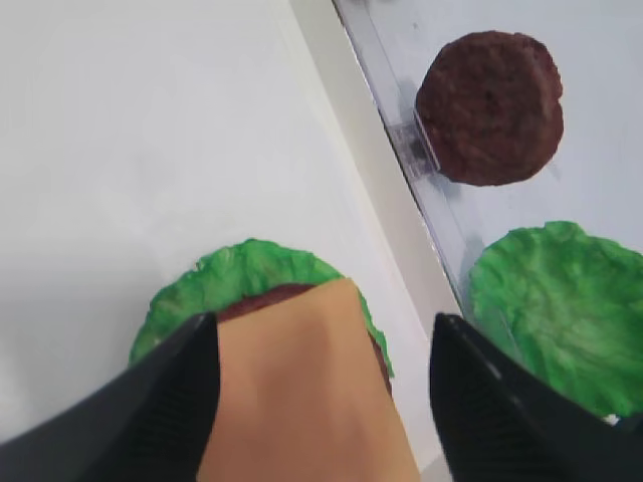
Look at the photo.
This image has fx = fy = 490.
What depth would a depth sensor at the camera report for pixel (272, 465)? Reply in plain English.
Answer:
Maybe 0.165 metres.
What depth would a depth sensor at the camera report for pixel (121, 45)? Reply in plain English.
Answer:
Maybe 0.232 metres.
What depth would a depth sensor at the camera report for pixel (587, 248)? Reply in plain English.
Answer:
Maybe 0.267 metres.
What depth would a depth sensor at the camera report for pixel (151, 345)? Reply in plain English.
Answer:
Maybe 0.184 metres.
